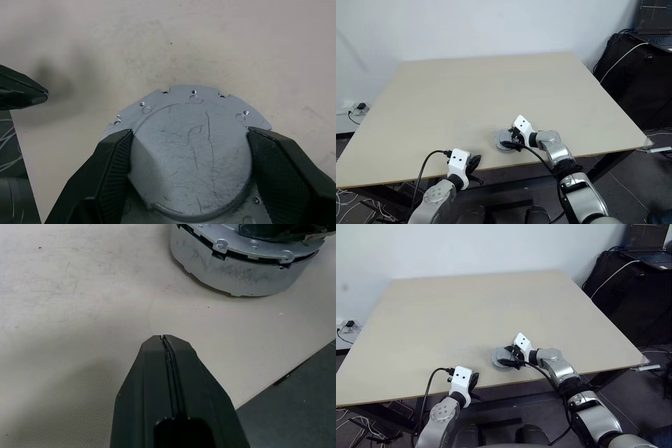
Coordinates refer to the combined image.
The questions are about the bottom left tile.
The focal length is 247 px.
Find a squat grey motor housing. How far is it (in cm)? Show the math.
Location: (235, 272)
Edges: (171, 234), (334, 234)
Size in the image = 334 − 171 = 163 px
True size ≈ 8.8 cm
Depth = focal length × true size ÷ size in the image = 247 × 8.8 ÷ 163 = 13.3 cm
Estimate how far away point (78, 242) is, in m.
0.181
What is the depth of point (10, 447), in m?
0.098
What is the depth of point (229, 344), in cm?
13.6
